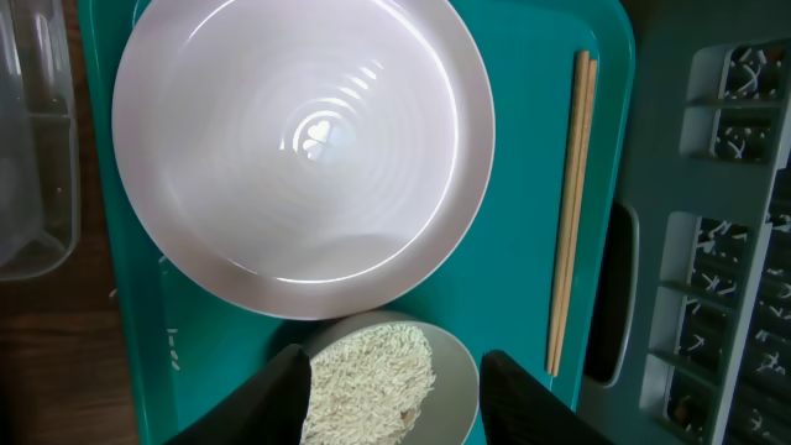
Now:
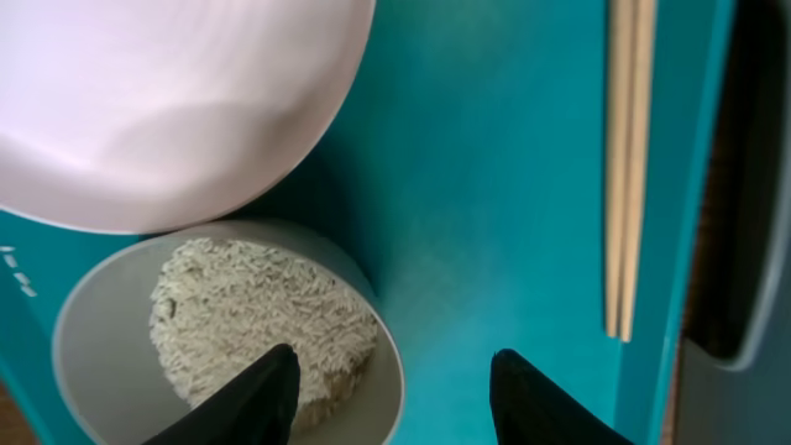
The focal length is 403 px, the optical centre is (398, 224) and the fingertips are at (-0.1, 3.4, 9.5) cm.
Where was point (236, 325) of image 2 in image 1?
[350, 381]
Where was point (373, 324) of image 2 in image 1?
[433, 374]
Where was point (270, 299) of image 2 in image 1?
[375, 361]
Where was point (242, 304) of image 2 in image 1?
[356, 366]
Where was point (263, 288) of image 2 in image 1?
[372, 354]
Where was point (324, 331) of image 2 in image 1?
[404, 382]
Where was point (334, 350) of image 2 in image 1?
[408, 394]
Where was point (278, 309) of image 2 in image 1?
[380, 368]
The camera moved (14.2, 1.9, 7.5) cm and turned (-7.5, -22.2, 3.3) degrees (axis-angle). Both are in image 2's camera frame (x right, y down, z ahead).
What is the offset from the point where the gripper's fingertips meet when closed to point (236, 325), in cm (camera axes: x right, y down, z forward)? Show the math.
In image 1: (350, 381)
Lens distortion: small
Corrected for the turn = (350, 381) rotated by (7.5, 22.2, -3.3) degrees = (516, 324)
Parallax in x = 516 - 236 = 280 px
Pixels from centre = 516 - 398 = 118 px
Depth = (focal length * move right - pixels from centre * move ahead) / parallax = (403 * 14.2 - 118 * 7.5) / 280 = (5722.6 - 885) / 280 = 4837.6 / 280 = 17.3 cm
Right of the camera = (x - centre x) * depth / focal length = (236 - 398) * 17.3 / 403 = -7.0 cm
Down from the camera = (y - centre y) * depth / focal length = (325 - 224) * 17.3 / 403 = 4.3 cm
From the fingertips = (right, down, depth) - fingertips = (-7.0, 4.3, 17.3) - (-0.1, 3.4, 9.5) = (-6.9, 0.9, 7.8) cm
Is that point where the fingertips would close? no
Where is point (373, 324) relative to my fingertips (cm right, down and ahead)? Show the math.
In image 1: (433, 374)
Lens distortion: small
Corrected for the turn = (433, 374) rotated by (7.5, 22.2, -3.3) degrees = (608, 323)
Parallax in x = 608 - 373 = 235 px
Pixels from centre = 608 - 398 = 210 px
Depth = (focal length * move right - pixels from centre * move ahead) / parallax = (403 * 14.2 - 210 * 7.5) / 235 = (5722.6 - 1575) / 235 = 4147.6 / 235 = 17.6 cm
Right of the camera = (x - centre x) * depth / focal length = (373 - 398) * 17.6 / 403 = -1.1 cm
Down from the camera = (y - centre y) * depth / focal length = (324 - 224) * 17.6 / 403 = 4.4 cm
From the fingertips = (right, down, depth) - fingertips = (-1.1, 4.4, 17.6) - (-0.1, 3.4, 9.5) = (-1.0, 1.0, 8.1) cm
Is that point where the fingertips would close? no
